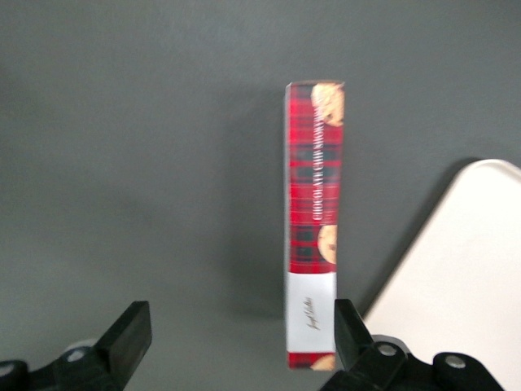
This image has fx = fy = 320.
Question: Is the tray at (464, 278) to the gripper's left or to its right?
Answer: right

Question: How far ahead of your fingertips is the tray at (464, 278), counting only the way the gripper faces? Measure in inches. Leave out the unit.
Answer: 7.3

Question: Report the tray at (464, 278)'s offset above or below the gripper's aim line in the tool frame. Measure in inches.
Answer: down by 2.7

